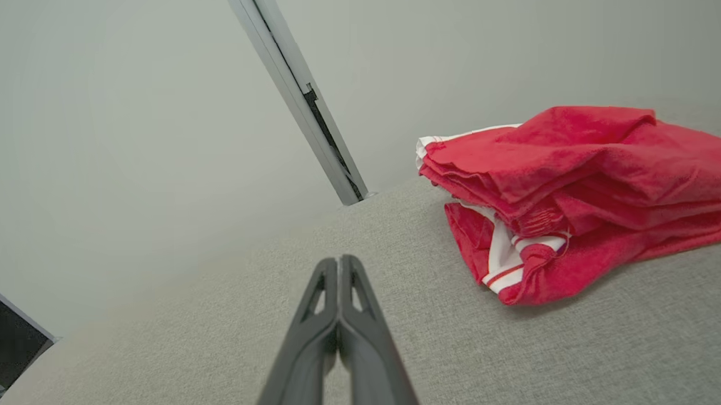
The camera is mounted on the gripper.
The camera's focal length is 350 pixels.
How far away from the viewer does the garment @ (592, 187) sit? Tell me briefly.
The z-distance from the camera to the garment @ (592, 187) is 218 millimetres.
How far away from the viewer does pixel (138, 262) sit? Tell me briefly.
The z-distance from the camera to pixel (138, 262) is 839 millimetres.
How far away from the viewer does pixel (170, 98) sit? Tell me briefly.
The z-distance from the camera to pixel (170, 98) is 694 millimetres.
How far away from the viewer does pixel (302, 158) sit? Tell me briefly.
The z-distance from the camera to pixel (302, 158) is 758 millimetres.
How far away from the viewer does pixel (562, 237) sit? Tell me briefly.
The z-distance from the camera to pixel (562, 237) is 231 millimetres.
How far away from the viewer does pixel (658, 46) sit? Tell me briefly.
The z-distance from the camera to pixel (658, 46) is 684 millimetres.
